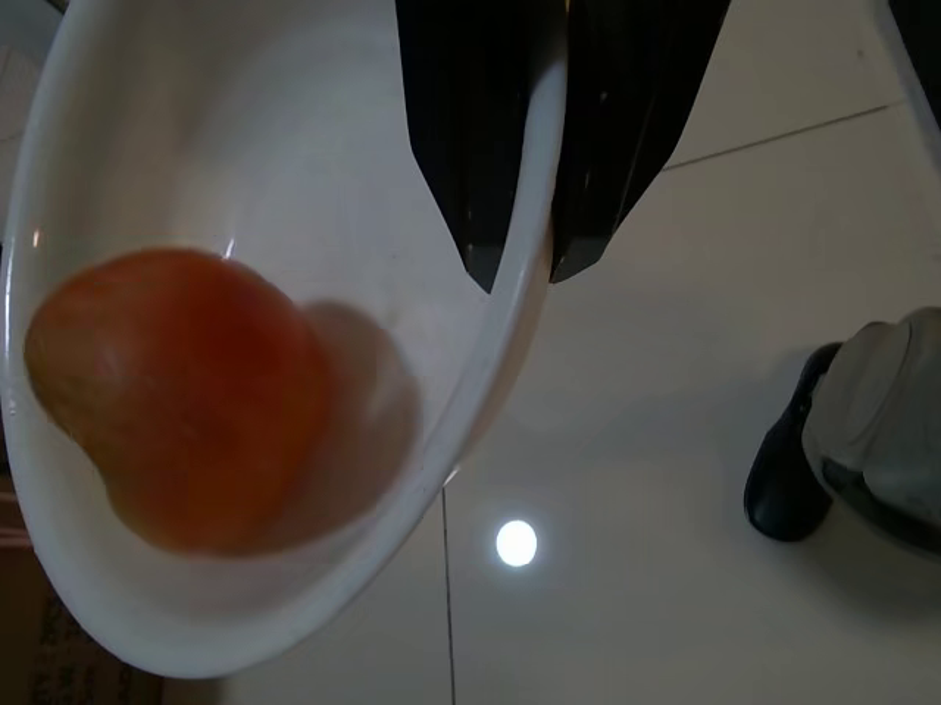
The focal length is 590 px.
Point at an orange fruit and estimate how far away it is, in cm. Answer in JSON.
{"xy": [175, 397], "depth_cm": 11.0}
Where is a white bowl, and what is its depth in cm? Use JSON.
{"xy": [440, 469], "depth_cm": 7.2}
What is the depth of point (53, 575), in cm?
12.3
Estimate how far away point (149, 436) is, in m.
0.110
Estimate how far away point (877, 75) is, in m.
0.626
